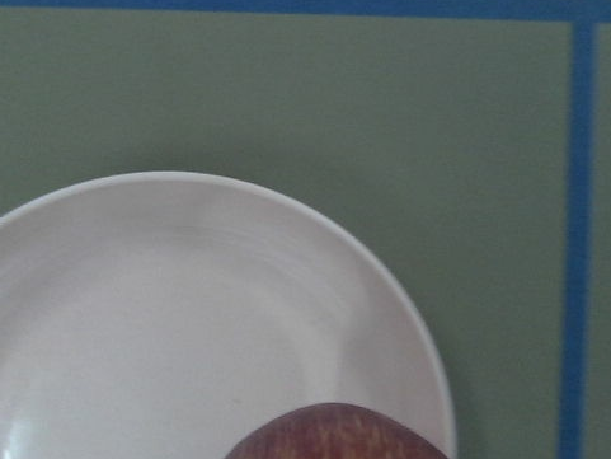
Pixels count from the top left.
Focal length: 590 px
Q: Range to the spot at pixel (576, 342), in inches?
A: 10 in
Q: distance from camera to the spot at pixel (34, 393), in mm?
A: 233 mm
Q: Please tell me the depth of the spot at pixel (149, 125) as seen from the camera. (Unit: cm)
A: 24 cm
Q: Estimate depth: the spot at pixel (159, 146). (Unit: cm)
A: 24 cm
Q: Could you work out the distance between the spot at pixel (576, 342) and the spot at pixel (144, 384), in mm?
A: 181 mm
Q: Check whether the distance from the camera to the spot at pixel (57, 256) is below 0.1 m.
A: no
